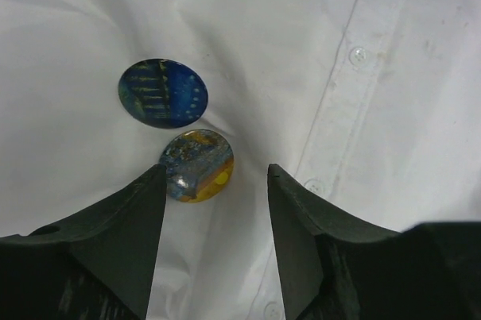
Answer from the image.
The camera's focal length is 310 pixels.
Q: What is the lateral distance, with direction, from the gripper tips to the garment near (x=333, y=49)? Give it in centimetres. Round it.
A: right by 7 cm
